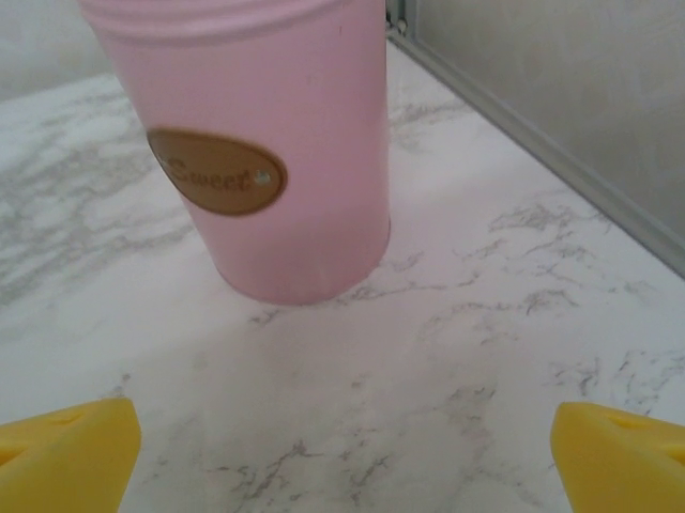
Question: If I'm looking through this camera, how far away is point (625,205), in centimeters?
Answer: Close to 27.4 cm.

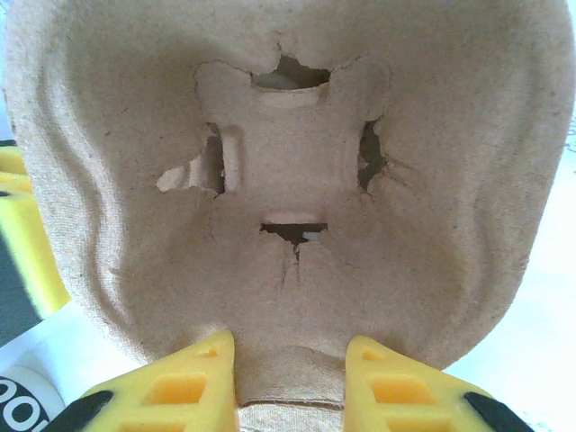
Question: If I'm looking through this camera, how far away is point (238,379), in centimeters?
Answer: Close to 8.1 cm.

